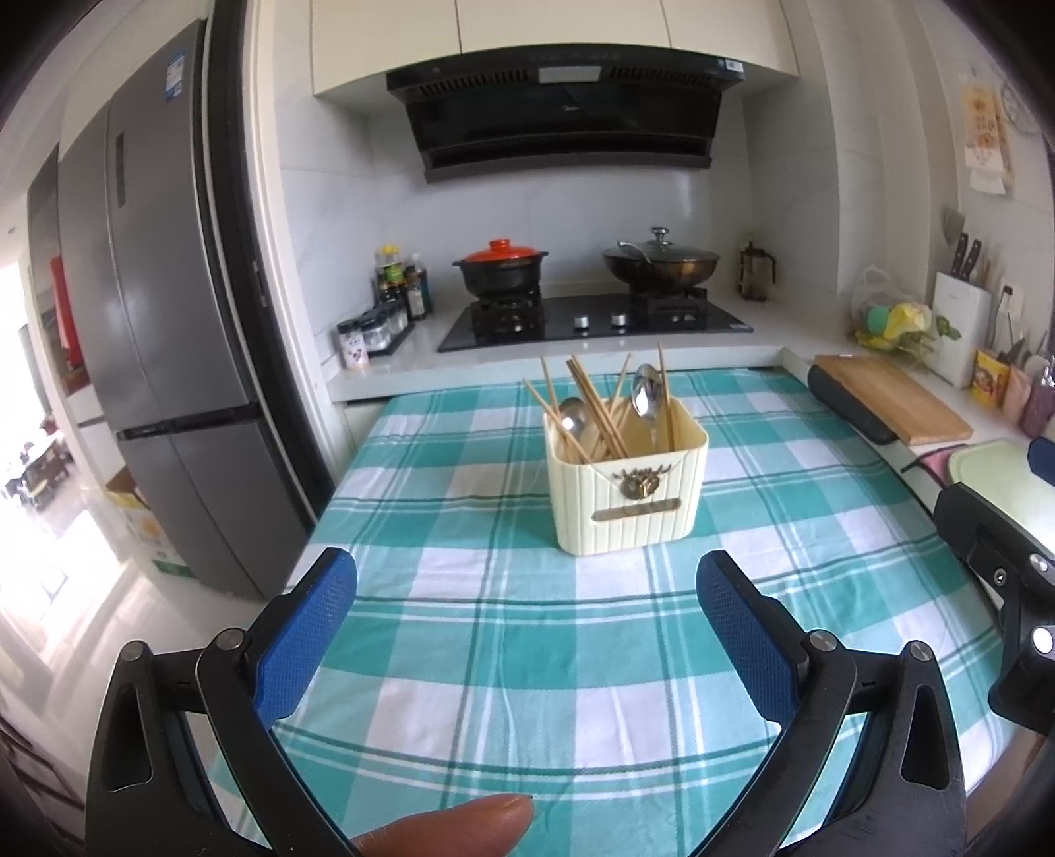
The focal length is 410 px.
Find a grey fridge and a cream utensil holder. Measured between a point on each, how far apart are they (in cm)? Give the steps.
Grey fridge: pixel (181, 346), depth ≈ 72.2 cm
Cream utensil holder: pixel (635, 501), depth ≈ 39.6 cm
Difference in the image plane ≈ 99.7 cm
Depth difference = 72.2 - 39.6 = 32.6 cm
Total distance = sqrt(difference in the image plane^2 + depth difference^2) = sqrt(99.7^2 + 32.6^2) = 104.9 cm
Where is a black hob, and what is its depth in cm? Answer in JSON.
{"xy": [514, 320], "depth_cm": 99.8}
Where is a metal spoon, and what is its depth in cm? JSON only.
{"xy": [646, 391], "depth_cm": 46.2}
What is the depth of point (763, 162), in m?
0.92
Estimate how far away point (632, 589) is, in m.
0.39
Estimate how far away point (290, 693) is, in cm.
6.6
